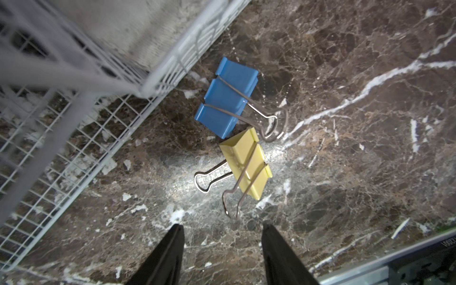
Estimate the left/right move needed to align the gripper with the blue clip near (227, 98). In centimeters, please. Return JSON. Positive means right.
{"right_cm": 0.3}
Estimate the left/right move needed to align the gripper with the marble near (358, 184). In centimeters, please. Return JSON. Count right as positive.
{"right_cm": 15.1}
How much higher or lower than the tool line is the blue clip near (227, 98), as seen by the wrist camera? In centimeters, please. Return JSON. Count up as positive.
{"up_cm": 6.0}
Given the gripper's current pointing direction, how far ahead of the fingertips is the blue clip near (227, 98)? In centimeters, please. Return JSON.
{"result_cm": 6.1}
